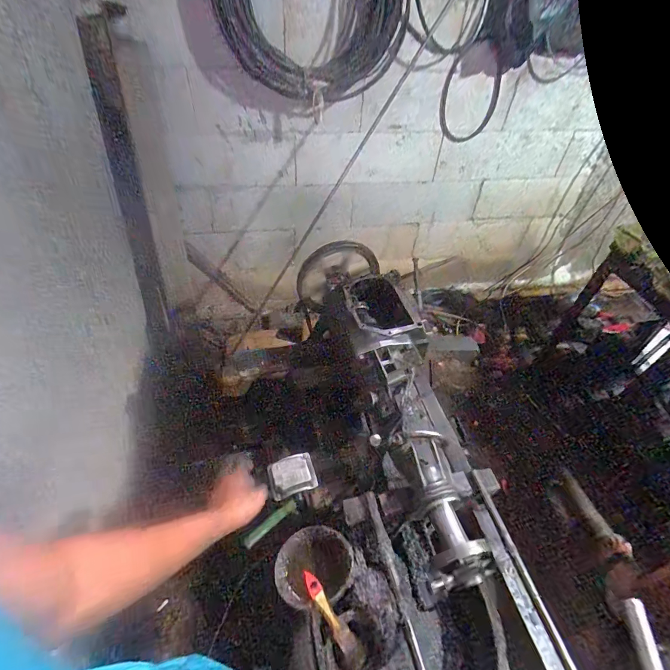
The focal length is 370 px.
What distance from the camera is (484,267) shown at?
198.5 centimetres

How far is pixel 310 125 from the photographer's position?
1285 mm

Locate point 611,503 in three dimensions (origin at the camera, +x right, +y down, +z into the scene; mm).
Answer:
(1001, 611, 1352)

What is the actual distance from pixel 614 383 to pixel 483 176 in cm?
101.0

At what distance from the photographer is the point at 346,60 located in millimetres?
1129

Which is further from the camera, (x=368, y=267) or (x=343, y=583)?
(x=368, y=267)

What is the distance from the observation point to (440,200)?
1.652 meters

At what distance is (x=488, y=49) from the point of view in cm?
128.2

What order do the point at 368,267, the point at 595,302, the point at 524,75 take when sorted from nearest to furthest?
the point at 368,267
the point at 524,75
the point at 595,302

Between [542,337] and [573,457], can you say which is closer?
[573,457]

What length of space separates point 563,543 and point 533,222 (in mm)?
1403

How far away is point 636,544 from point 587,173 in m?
1.515

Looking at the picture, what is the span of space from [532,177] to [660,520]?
1.397 m

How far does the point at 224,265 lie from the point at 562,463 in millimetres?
1633

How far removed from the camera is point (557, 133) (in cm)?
155.4

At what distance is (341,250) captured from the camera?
96.8 cm

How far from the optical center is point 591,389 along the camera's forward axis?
1557mm

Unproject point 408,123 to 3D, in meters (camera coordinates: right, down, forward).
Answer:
(0.274, -0.784, 1.386)

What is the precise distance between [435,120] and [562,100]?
0.524m

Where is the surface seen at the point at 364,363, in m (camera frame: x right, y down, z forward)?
(0.062, 0.060, 0.795)

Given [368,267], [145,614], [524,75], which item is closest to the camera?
[145,614]

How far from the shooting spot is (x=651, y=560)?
1.205 metres
